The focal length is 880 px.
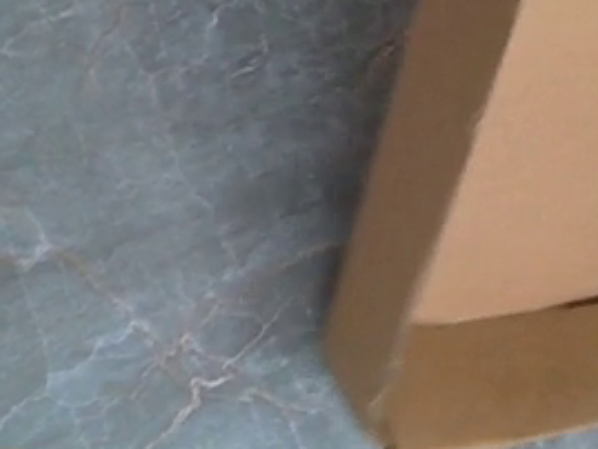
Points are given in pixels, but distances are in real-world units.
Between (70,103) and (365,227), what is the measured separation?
98 mm

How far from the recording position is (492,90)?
0.22 metres

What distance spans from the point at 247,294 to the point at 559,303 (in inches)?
5.21

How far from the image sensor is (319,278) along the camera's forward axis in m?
0.31

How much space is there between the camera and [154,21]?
0.28 meters

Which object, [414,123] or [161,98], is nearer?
[414,123]

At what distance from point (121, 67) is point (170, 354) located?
3.63 inches

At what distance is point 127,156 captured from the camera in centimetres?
28.1

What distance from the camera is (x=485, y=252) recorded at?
0.31 m

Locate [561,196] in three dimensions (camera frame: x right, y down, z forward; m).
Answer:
(0.096, -0.010, 0.312)

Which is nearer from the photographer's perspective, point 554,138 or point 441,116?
point 441,116

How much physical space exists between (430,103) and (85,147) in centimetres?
10.7

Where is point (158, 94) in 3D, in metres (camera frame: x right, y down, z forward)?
(-0.044, -0.042, 0.285)

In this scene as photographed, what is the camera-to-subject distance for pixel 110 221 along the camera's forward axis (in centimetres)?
27.8

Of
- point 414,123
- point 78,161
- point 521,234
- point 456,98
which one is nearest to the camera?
point 456,98

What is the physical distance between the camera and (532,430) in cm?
30.1

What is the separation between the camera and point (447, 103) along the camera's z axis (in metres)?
0.23

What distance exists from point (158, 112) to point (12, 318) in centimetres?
7.6

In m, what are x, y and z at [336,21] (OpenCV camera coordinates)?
(0.014, -0.074, 0.314)

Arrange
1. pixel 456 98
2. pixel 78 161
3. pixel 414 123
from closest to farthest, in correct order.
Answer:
pixel 456 98 < pixel 414 123 < pixel 78 161

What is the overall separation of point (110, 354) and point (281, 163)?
8.4 cm

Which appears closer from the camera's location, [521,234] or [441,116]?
[441,116]

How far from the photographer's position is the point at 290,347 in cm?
30.7
